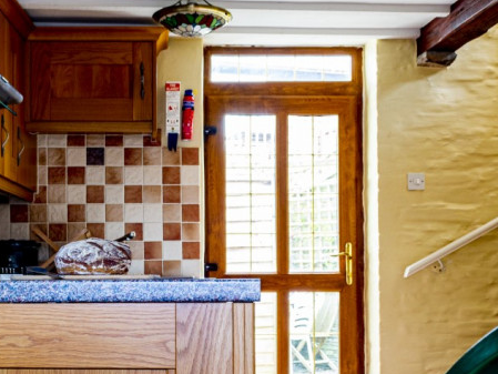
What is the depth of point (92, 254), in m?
3.156
